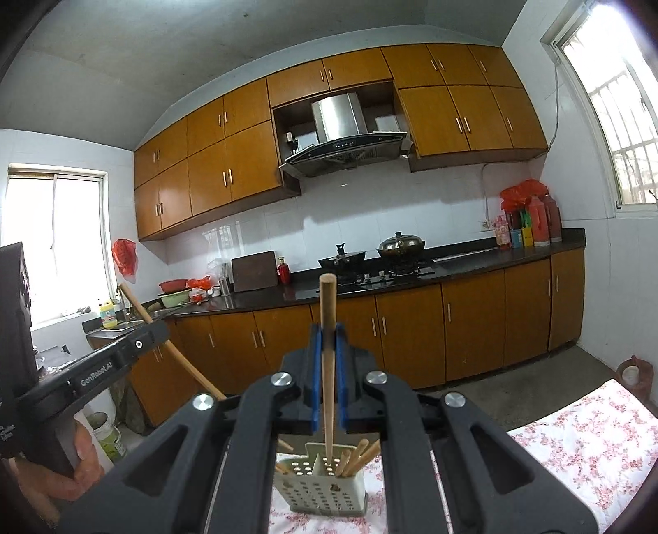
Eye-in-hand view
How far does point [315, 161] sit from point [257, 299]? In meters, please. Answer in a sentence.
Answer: The distance is about 1.01 m.
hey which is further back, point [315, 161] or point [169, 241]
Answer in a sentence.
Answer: Point [169, 241] is farther.
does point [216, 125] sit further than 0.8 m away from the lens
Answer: yes
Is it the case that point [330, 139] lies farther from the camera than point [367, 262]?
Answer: no
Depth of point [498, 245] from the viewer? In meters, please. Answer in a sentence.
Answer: It's about 1.63 m away.
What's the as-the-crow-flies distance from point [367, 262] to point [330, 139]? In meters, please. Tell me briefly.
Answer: ~0.92 m
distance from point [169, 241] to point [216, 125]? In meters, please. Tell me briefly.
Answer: Best guess: 1.35 m.
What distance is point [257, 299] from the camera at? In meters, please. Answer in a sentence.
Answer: Its depth is about 1.68 m.
